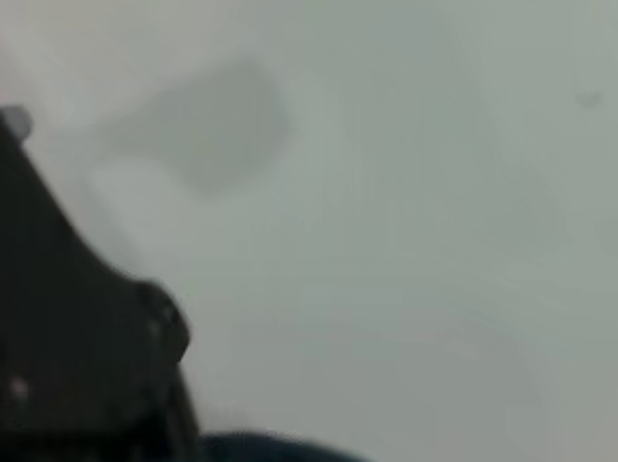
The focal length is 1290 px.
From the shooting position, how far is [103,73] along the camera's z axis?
57.8 centimetres

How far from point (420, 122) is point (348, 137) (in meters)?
0.04

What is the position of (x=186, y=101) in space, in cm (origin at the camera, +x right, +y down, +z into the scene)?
(-5.4, -5.8, 58.1)

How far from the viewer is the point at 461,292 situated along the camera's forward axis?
56.9 centimetres

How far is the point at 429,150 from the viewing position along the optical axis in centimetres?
60.5

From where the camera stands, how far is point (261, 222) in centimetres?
56.0

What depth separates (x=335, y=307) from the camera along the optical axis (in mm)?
548

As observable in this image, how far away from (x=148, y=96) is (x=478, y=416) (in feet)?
0.66

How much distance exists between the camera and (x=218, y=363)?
20.50 inches

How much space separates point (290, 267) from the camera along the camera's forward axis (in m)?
0.55

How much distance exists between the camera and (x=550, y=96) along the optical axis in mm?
635

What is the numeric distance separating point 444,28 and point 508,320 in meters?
0.16

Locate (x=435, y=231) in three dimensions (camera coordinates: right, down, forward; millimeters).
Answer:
(57, 0, 582)

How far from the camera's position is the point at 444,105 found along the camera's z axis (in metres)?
0.62

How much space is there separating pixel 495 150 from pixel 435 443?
15.7 centimetres

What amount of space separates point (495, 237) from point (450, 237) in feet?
0.07

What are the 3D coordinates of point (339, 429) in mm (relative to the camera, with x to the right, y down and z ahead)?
(12, 79, 520)

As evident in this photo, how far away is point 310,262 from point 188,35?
12.7 centimetres
